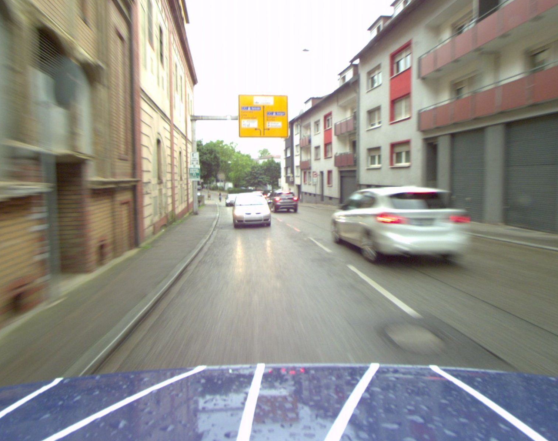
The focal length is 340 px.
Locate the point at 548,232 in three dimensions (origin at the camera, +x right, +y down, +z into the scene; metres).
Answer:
(8.66, 0.34, 11.43)

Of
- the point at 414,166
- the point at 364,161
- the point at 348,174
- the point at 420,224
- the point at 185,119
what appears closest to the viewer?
the point at 420,224

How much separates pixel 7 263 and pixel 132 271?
3144 mm

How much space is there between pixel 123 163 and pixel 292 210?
753 inches

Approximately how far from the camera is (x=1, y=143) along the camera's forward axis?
3.92 meters

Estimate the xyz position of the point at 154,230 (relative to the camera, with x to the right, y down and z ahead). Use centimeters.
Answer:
(-434, 32, 1146)

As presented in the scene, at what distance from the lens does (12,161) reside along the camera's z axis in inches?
152

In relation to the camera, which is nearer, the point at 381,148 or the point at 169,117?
the point at 169,117

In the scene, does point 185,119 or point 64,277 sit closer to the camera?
point 64,277

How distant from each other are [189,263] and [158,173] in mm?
6371

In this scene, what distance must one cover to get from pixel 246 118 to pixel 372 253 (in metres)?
17.8

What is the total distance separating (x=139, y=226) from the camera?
9362mm

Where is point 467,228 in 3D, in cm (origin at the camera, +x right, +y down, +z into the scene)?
(305, 11, 568)

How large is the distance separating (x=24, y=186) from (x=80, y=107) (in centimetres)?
292

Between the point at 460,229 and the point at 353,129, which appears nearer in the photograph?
the point at 460,229

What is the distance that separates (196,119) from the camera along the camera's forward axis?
22127 millimetres

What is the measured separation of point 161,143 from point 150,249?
5.37 m

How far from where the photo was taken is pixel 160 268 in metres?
7.25

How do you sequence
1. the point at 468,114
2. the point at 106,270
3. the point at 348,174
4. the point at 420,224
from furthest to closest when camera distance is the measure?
the point at 348,174, the point at 468,114, the point at 106,270, the point at 420,224

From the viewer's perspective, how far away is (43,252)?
13.7 ft

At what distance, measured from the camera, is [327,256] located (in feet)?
27.8

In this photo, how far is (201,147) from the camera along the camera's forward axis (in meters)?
40.5

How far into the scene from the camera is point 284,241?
1111cm
